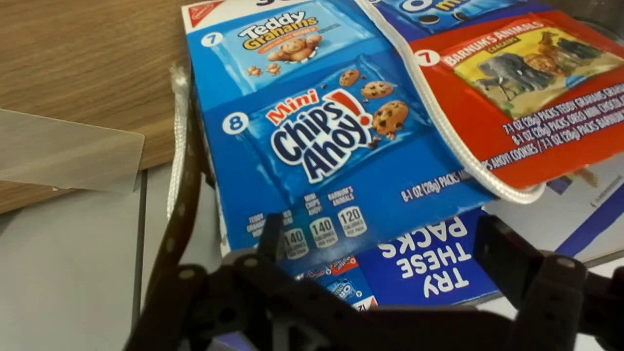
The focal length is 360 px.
Query: I'd like to know which is nearer the camera: the spot at pixel 544,111 or the spot at pixel 495,319.
Result: spot at pixel 495,319
Query: What's the distance to the spot at pixel 509,177 from the camera position? I need it in cm.
Result: 15.0
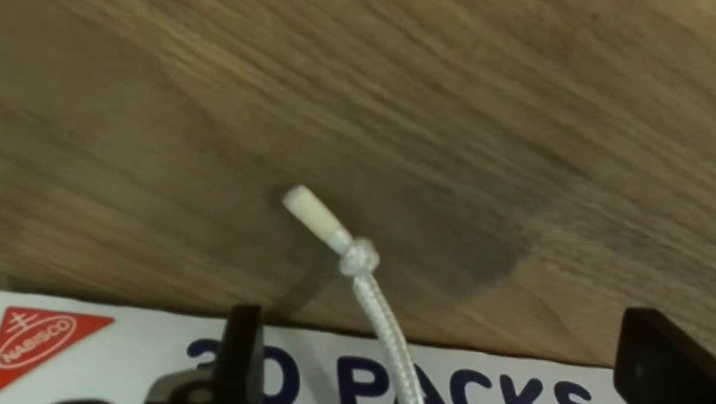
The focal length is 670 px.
Query: I'd like to know which is nearer the camera: the spot at pixel 566,234 or the spot at pixel 387,54.
Result: spot at pixel 387,54
Query: What's the distance to the spot at pixel 579,132 from the camera position? I need it in cm.
Result: 15.8
